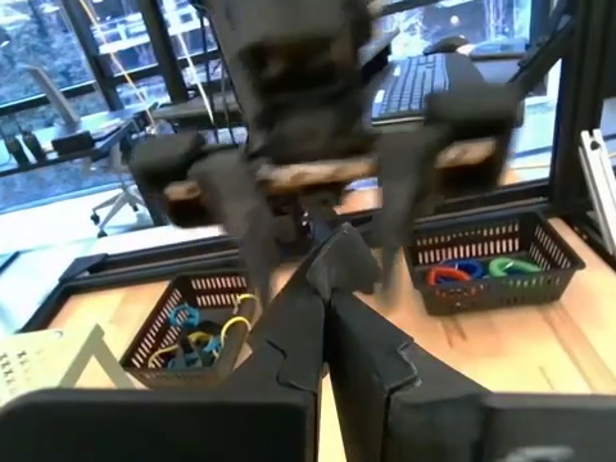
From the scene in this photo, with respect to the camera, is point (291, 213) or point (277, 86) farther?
point (291, 213)

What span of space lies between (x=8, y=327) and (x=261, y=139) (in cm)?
240.6

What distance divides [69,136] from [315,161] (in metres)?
1.861

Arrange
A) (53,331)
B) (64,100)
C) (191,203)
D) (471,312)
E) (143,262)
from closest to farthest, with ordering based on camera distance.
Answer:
(191,203) → (53,331) → (471,312) → (143,262) → (64,100)

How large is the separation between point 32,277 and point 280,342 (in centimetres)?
288.8

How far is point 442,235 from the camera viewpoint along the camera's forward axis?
516mm

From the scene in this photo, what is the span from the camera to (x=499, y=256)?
1.651 feet

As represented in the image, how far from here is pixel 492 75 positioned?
2.864 feet

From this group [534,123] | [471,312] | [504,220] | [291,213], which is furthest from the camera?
[534,123]

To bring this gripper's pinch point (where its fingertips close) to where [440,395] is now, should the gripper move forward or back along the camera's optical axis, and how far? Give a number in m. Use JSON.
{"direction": "back", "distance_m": 0.053}

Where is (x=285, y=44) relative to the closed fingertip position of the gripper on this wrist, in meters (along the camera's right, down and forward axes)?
(-0.013, -0.099, 0.065)

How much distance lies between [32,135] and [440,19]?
2.707 meters

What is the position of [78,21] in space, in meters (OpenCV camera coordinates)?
(-1.622, -1.485, 2.831)

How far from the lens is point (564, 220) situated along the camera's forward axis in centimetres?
55.1

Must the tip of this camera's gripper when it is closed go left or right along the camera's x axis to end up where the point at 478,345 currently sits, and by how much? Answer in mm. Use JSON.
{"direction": "right", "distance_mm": 159}

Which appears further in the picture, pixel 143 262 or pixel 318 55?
pixel 143 262

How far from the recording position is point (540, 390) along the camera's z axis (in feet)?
1.165

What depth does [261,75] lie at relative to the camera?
194 millimetres

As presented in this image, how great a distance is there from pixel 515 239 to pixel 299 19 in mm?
427

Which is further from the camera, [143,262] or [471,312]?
[143,262]

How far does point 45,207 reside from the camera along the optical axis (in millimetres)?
3380

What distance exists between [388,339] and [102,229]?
10.090 feet

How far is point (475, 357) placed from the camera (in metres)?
0.395

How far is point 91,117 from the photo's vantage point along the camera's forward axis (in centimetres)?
225.9

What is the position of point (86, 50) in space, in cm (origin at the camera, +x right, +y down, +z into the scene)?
(-160.6, -130.8, 290.7)

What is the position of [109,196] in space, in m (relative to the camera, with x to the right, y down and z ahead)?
(-1.543, -0.265, 3.134)

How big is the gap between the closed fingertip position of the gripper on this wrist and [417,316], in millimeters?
369
